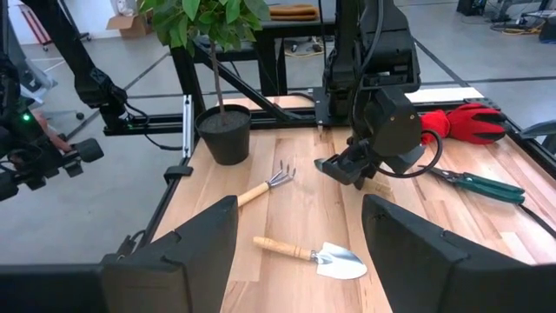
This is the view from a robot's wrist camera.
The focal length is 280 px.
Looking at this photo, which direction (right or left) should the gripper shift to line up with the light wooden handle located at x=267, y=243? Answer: Left.
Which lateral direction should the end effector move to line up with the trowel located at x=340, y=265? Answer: Right.
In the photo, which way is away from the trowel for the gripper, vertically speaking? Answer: Up.
